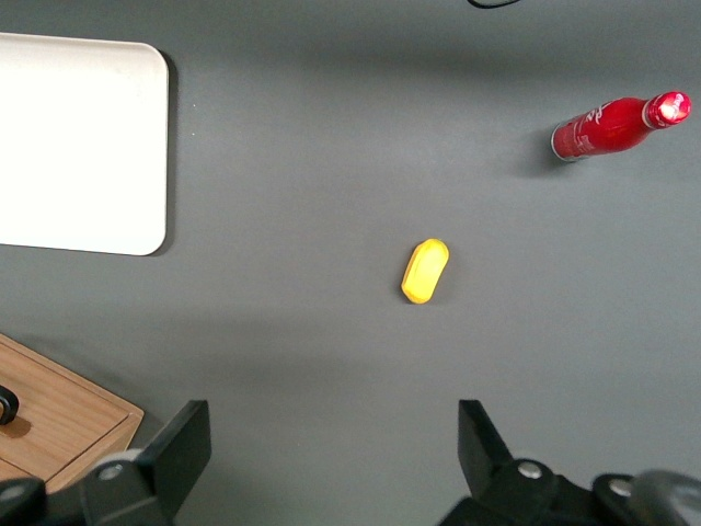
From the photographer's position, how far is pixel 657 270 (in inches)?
21.32

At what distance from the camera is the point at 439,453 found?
58.0 centimetres

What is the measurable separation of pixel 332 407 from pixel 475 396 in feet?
0.639

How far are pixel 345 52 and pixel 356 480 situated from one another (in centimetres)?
56.9

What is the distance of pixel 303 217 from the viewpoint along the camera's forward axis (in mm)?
544

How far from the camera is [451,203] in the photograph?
1.761 feet

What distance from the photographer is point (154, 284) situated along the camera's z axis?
559 millimetres

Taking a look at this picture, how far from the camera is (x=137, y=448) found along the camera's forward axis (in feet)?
1.931

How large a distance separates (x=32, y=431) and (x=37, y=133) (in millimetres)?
365

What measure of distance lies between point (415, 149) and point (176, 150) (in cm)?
30.4

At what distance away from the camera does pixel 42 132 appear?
53.5 centimetres

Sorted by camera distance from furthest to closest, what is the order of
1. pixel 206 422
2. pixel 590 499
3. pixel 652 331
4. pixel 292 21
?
pixel 652 331
pixel 292 21
pixel 206 422
pixel 590 499

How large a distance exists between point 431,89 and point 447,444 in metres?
0.469

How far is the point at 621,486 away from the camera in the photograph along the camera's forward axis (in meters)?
0.088

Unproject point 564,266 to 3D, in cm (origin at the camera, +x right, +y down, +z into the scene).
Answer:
(27.1, 0.4, 54.4)

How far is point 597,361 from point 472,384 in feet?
0.553

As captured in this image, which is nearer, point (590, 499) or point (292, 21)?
point (590, 499)

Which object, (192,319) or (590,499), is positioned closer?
(590,499)

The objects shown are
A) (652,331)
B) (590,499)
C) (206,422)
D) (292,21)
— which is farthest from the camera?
(652,331)

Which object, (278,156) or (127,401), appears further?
(127,401)

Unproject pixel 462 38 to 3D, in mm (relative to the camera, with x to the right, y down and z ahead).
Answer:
(131, -275, 512)

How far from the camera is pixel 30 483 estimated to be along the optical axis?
0.093 metres

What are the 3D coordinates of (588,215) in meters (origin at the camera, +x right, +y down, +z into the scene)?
(0.297, -0.062, 0.535)
